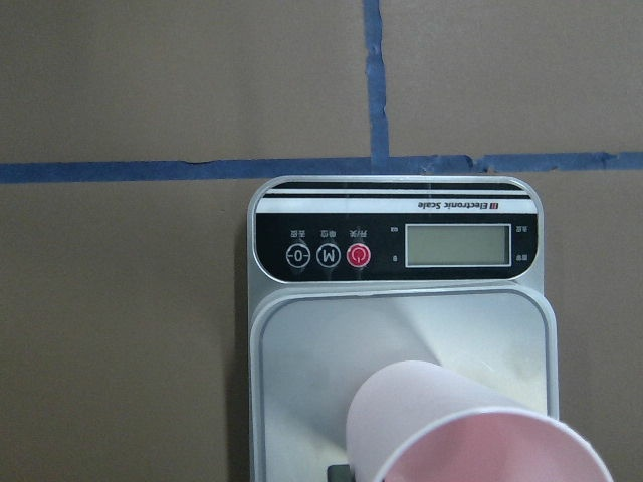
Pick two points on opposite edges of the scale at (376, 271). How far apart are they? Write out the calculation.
True size ≈ 14.4 cm
Opposite edges: (250, 330), (555, 323)
Size in pixels = √((555 − 250)² + (330 − 323)²) = 305 px
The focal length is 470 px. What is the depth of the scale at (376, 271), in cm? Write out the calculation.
Distance from the camera = focal length × true size / size in pixels = 470 × 14.4 / 305 = 22.2 cm
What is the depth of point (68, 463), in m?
0.24
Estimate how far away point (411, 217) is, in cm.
23.0
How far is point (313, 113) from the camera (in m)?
0.25
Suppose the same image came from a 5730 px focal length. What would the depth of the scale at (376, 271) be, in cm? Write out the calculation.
Distance from the camera = focal length × true size / size in pixels = 5730 × 14.4 / 305 = 270.5 cm
